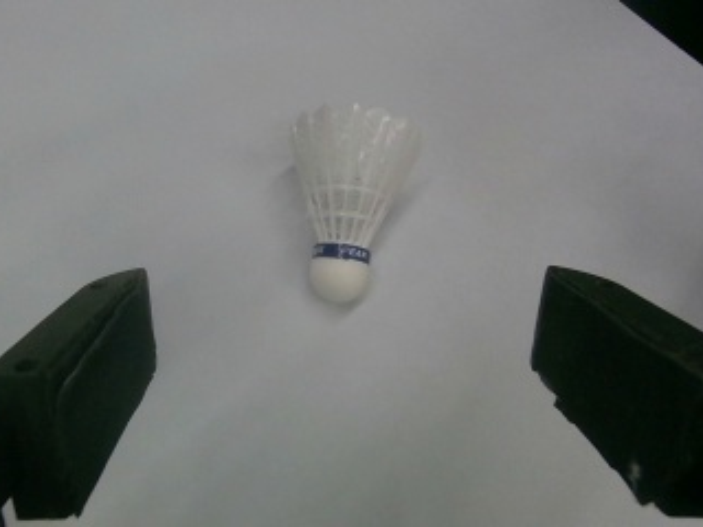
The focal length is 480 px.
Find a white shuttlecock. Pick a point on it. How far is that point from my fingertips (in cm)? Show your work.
Where the fingertips would meet: at (340, 290), depth ≈ 11.2 cm
White shuttlecock: at (356, 146), depth ≈ 19.9 cm
Forward = object depth - fingertip depth = 19.9 - 11.2 = 8.7 cm
Right of the fingertips ≈ 1.5 cm
Down from the fingertips ≈ -5.5 cm
Straight-line distance = √(forward² + right² + down²) = √(8.7² + 1.5² + (-5.5)²) = 10.4 cm
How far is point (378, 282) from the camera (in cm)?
22.9
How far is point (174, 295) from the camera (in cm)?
20.4
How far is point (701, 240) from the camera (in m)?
0.291
